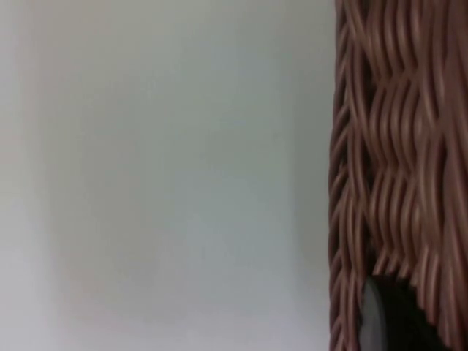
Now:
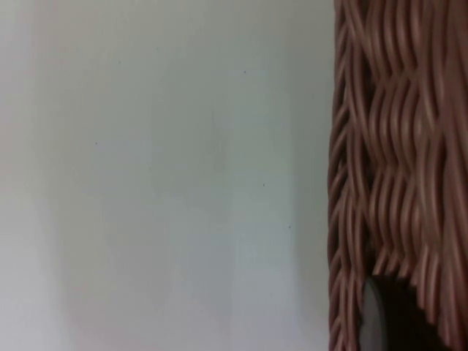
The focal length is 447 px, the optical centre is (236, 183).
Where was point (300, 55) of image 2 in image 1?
[280, 195]
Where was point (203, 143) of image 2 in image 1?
[190, 281]
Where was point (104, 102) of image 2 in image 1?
[102, 253]
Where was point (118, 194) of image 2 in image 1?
[109, 335]
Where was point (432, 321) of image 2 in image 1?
on the gripper
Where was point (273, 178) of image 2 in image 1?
[254, 307]
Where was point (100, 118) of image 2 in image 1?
[97, 268]
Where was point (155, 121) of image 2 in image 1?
[147, 265]
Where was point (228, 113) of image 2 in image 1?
[214, 252]
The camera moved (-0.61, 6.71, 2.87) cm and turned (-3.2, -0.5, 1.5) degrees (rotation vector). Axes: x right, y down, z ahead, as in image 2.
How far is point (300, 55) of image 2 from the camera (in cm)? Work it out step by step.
In image 1: (280, 195)
Lens distortion: small
Without the rotation = (280, 195) rotated by (3.2, 0.5, -1.5) degrees = (284, 169)
Parallax in y = 169 − 55 = 114 px
Pixels from centre = 169 − 183 = -14 px
Depth = (focal length × move down − pixels from centre × move ahead) / parallax = (447 × 6.71 − (-14) × 2.87) / 114 = (2999.37 − (-40.18)) / 114 = 3039.55 / 114 = 26.7 cm
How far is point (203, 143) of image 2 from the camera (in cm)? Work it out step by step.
In image 1: (190, 281)
Lens distortion: small
Without the rotation = (190, 281) rotated by (3.2, 0.5, -1.5) degrees = (197, 256)
Parallax in y = 256 − 143 = 113 px
Pixels from centre = 256 − 183 = 73 px
Depth = (focal length × move down − pixels from centre × move ahead) / parallax = (447 × 6.71 − 73 × 2.87) / 113 = (2999.37 − 209.51) / 113 = 2789.86 / 113 = 24.7 cm
